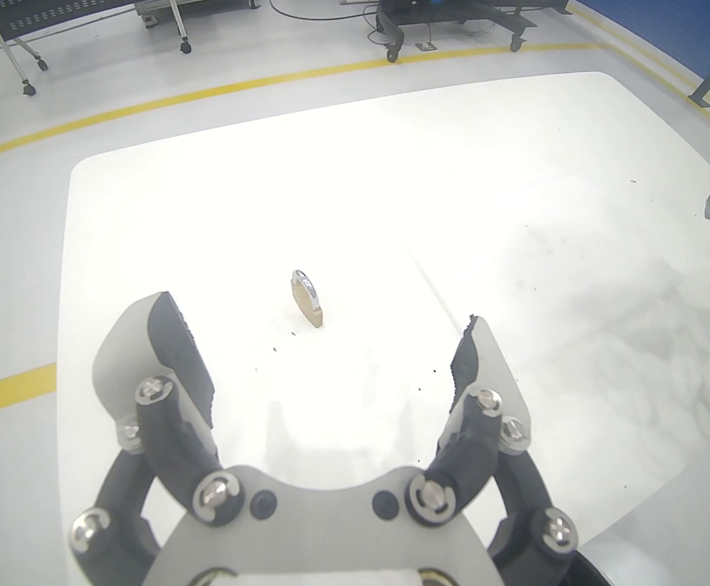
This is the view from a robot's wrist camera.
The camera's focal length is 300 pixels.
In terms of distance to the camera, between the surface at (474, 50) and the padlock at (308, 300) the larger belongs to the surface at (474, 50).
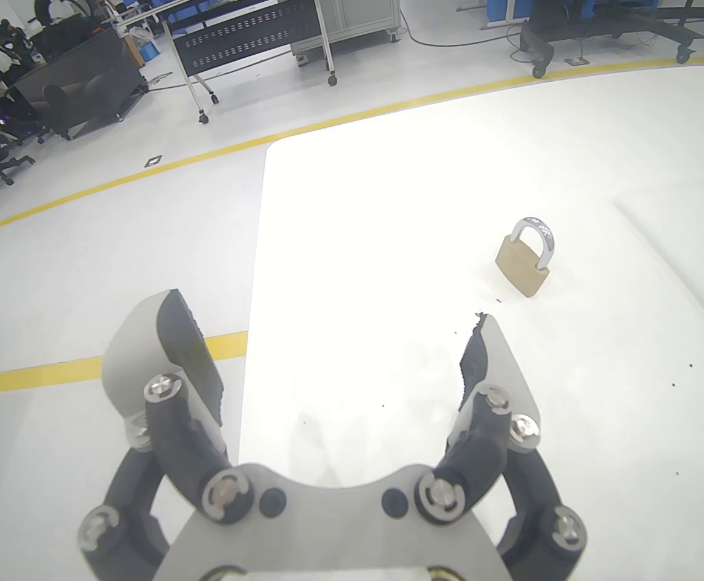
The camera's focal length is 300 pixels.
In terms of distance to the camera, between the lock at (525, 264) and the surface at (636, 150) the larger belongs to the surface at (636, 150).
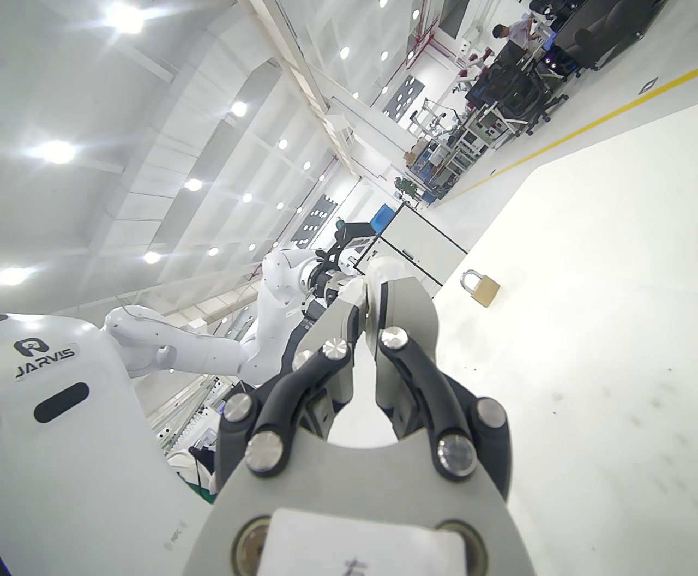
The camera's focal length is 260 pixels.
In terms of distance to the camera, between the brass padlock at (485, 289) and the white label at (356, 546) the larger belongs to the brass padlock.
